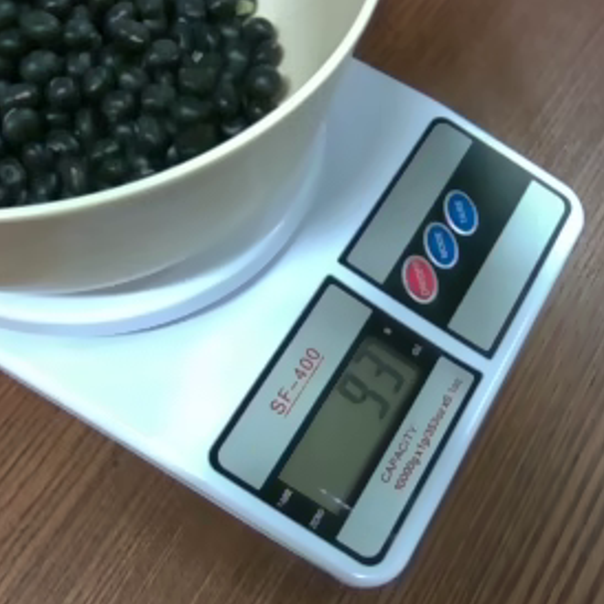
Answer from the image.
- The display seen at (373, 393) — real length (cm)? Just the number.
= 5.1
